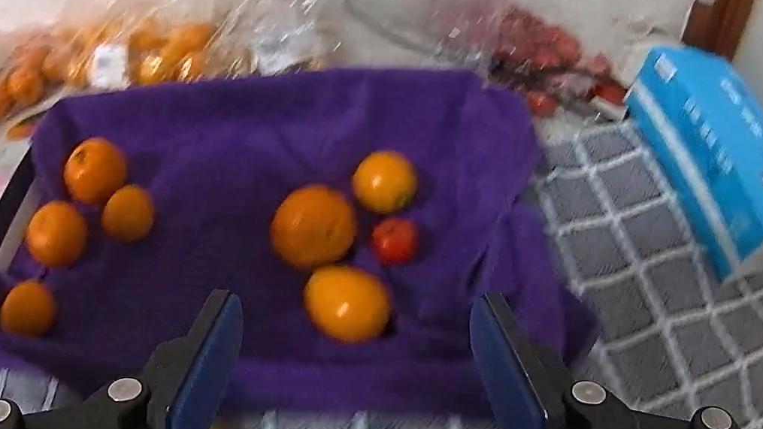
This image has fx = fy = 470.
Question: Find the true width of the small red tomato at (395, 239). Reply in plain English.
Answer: It's about 0.024 m across.

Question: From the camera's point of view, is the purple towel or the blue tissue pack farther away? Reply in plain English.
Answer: The purple towel, I'd say.

